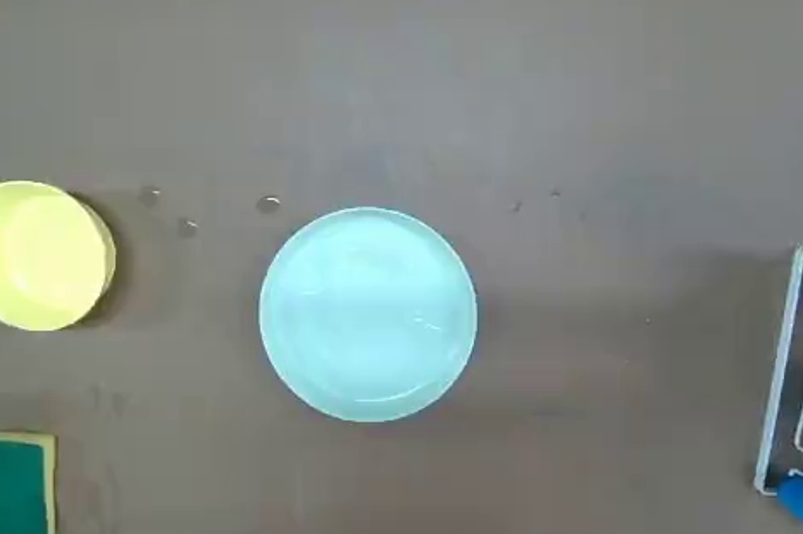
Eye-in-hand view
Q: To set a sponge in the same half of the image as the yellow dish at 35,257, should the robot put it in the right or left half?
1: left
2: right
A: 1
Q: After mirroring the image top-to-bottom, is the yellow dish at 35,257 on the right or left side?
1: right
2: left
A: 2
